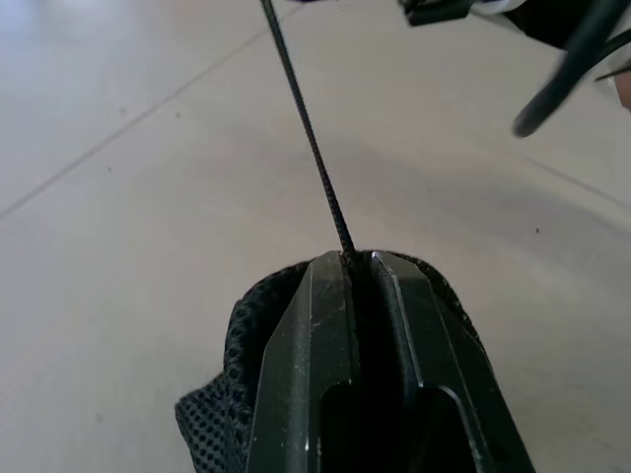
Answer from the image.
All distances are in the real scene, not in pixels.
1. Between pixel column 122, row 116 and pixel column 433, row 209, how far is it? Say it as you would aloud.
Two hundred three millimetres.
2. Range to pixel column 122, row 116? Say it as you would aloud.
Two hundred forty-two millimetres.
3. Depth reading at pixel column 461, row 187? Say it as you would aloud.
Two hundred sixty-six millimetres.
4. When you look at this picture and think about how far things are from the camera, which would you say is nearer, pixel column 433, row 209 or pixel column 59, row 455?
Pixel column 59, row 455.
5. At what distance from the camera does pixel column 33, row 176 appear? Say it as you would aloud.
Two hundred one millimetres.
